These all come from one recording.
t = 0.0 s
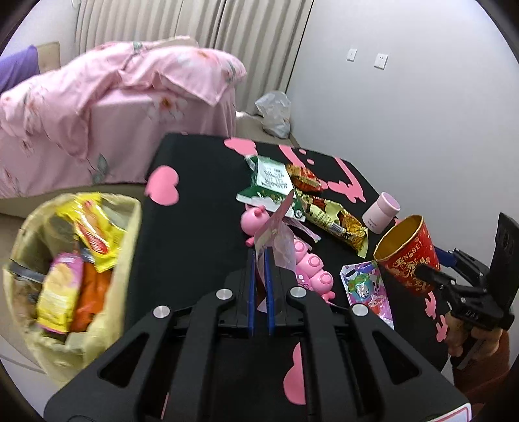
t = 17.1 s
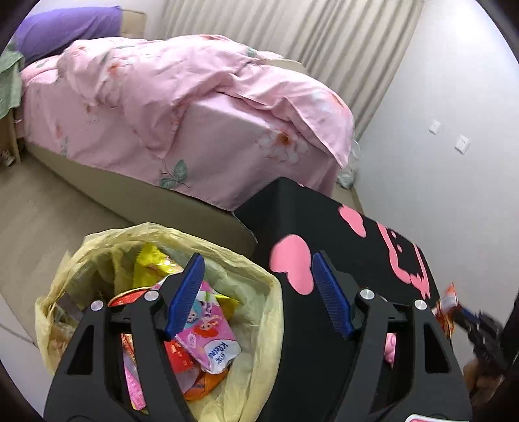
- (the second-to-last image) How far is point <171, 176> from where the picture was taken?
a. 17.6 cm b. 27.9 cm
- b
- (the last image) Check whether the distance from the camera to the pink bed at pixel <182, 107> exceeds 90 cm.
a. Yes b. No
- b
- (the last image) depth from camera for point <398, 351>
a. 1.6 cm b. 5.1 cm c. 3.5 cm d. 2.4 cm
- b
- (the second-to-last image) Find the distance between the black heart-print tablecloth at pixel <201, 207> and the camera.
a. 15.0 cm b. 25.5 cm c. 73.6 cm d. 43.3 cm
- b
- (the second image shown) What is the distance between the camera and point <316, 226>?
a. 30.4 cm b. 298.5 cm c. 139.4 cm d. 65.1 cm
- a
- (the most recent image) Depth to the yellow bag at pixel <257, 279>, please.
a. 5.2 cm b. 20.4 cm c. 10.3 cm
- b
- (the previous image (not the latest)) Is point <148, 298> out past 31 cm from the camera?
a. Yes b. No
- b
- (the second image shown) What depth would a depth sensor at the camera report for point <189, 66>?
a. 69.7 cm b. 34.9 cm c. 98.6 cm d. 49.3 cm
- b
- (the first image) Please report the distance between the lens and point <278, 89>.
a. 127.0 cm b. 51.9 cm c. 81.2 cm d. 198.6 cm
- d
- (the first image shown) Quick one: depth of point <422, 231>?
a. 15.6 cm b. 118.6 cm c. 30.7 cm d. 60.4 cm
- a
